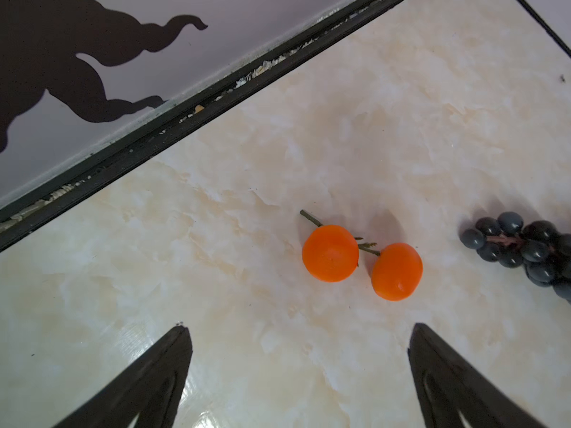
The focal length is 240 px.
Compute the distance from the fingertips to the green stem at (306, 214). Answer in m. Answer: 0.118
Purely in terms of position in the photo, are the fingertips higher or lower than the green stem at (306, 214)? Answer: lower
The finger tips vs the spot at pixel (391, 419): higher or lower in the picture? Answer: higher
